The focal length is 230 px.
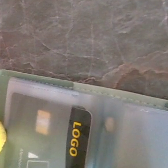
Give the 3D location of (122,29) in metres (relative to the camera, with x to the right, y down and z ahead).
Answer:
(0.016, -0.023, 0.096)

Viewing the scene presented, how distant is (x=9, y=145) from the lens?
13.2 cm

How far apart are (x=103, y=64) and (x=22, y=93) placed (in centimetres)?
5.2

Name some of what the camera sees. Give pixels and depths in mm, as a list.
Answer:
- dark card (78, 161): 102 mm

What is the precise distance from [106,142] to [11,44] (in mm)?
81

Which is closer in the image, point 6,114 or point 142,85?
point 142,85

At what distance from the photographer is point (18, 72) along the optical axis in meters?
0.132

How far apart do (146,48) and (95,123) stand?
0.130 ft

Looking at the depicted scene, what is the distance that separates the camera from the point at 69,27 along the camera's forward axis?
4.37 inches

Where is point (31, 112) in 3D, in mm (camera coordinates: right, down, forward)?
(-29, 16, 122)

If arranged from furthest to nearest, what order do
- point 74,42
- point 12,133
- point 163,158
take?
point 12,133 > point 74,42 > point 163,158

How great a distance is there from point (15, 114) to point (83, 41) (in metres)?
0.059

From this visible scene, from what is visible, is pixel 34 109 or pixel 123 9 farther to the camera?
pixel 34 109

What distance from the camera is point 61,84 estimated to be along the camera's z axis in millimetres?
114

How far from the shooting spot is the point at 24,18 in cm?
12.8

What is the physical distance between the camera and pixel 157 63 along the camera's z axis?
88mm

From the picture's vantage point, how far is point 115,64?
0.098 metres

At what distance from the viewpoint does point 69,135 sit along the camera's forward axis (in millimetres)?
106
